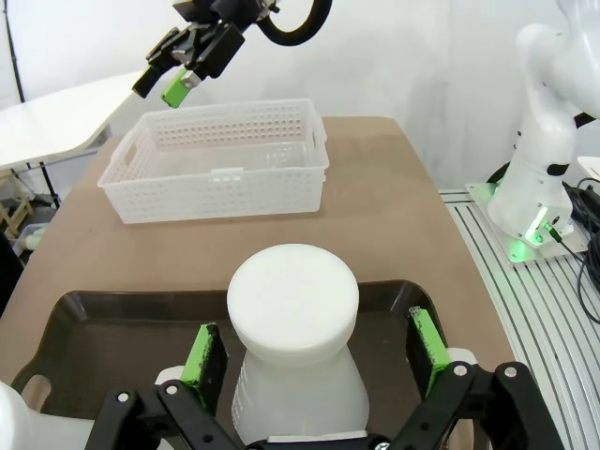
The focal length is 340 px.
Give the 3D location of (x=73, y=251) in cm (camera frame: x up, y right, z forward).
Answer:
(-2.6, -28.9, 38.4)

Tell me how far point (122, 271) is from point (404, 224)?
1.164ft

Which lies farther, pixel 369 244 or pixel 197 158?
pixel 197 158

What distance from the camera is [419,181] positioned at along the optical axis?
0.503 meters

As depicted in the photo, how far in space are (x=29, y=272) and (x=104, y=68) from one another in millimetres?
1049

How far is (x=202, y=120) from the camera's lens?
52.7cm

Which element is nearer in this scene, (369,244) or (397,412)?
(397,412)

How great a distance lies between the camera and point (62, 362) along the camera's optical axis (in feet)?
0.882

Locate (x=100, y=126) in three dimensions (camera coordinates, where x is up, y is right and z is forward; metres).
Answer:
(0.258, -0.465, 0.708)

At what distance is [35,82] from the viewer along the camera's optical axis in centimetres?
104.2

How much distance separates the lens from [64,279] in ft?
1.144

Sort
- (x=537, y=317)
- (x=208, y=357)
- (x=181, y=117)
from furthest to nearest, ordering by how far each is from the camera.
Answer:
(x=181, y=117) → (x=537, y=317) → (x=208, y=357)

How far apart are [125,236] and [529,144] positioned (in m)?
0.559

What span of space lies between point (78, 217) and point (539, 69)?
2.186 feet

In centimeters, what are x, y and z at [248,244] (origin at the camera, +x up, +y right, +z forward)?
(-1.4, -5.3, 40.7)

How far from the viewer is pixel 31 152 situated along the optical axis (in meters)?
0.644

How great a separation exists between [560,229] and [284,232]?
449mm

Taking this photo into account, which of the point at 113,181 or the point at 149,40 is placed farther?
the point at 149,40

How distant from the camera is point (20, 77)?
3.296ft

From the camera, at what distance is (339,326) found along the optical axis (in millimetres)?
103

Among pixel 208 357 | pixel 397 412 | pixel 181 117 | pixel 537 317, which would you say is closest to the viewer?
pixel 208 357

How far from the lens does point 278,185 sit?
1.311ft

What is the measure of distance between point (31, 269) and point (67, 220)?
3.91 inches
